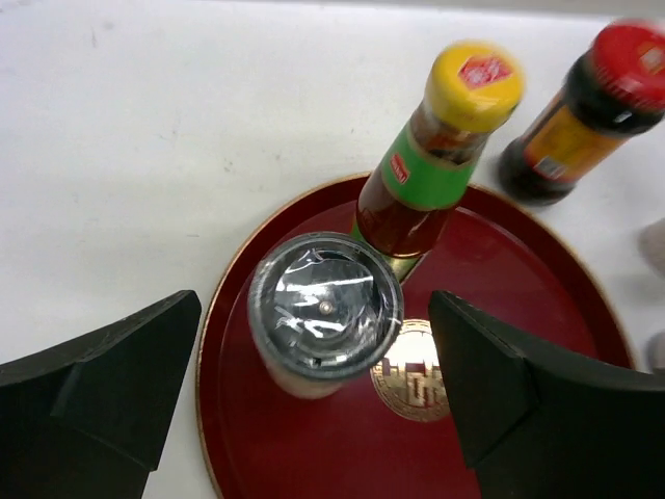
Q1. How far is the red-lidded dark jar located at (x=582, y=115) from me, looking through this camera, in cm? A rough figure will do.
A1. 27 cm.

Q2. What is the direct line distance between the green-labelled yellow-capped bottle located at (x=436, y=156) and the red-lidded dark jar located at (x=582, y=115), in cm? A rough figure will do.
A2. 17 cm.

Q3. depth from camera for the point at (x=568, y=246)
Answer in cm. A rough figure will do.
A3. 31 cm.

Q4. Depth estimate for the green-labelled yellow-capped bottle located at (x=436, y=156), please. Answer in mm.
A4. 161 mm.

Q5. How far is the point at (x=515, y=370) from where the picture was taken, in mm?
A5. 82 mm.

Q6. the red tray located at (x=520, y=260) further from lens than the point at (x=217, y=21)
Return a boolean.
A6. False

